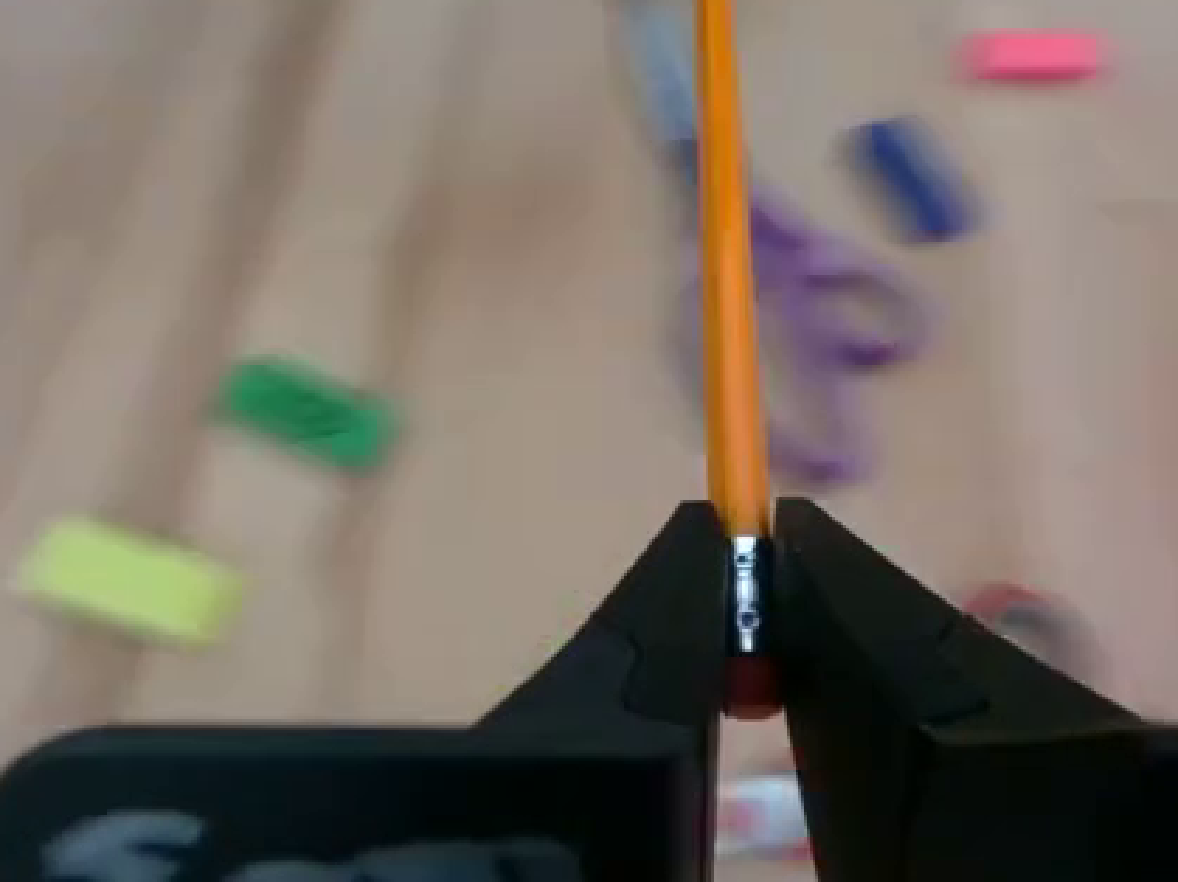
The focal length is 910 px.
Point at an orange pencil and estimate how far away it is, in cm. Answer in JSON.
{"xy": [732, 332], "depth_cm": 11.2}
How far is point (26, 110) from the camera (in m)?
0.29
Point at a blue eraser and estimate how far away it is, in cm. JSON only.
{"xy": [892, 147], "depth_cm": 31.2}
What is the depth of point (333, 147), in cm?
29.6
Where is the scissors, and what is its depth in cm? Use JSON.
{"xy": [811, 273], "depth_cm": 28.3}
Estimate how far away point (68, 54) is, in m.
0.30
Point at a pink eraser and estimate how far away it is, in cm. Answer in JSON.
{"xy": [1013, 54], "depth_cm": 34.2}
